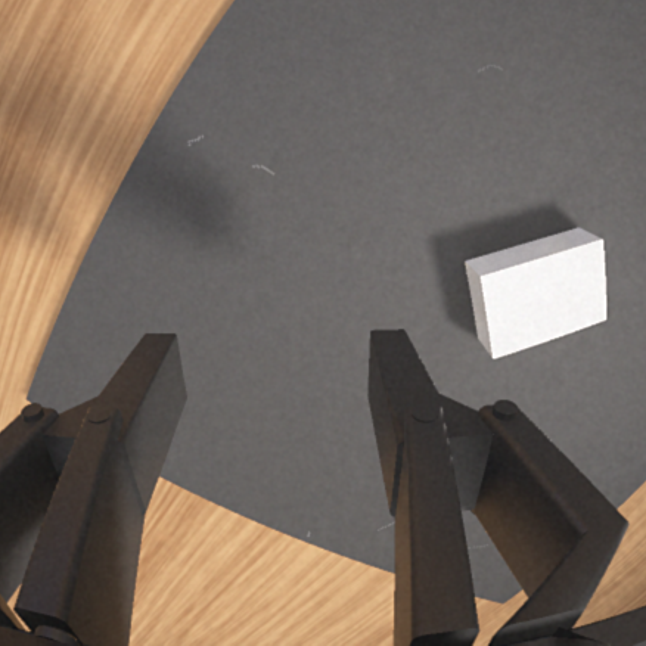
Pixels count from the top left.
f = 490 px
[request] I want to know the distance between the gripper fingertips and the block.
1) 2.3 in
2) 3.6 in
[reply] 2) 3.6 in
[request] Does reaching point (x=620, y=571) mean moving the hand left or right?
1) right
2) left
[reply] 1) right
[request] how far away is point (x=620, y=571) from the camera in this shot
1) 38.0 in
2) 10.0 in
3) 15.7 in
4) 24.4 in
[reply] 2) 10.0 in
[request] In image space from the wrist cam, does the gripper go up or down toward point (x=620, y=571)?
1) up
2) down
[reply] 2) down
